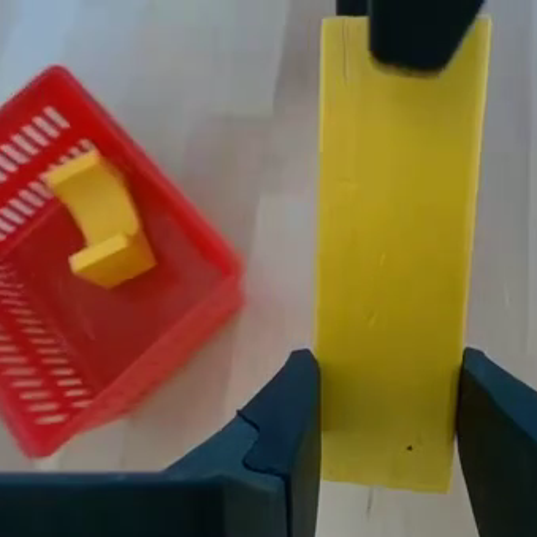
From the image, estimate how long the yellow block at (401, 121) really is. 7.8 centimeters
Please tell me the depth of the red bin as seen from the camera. 27.3 centimeters
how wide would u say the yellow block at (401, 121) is 2.8 centimeters
